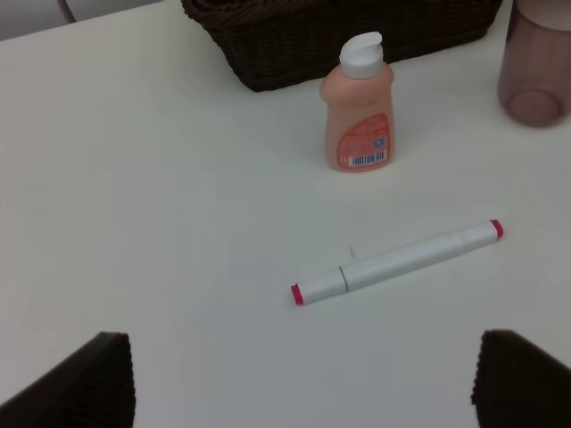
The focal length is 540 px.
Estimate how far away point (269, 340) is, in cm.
37.0
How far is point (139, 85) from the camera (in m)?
0.533
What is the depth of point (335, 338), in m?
0.366
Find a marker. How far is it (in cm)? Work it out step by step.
Pixel: (397, 262)
Edge pixels: (293, 296), (502, 230)
Size in the image = √((502 − 293)² + (296 − 230)²) = 219 px
Physical size ≈ 15.6 cm
Distance = focal length × physical size ÷ size in the image = 540 × 15.6 ÷ 219 = 38.5 cm
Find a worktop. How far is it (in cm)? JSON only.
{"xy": [133, 222], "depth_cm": 43.9}
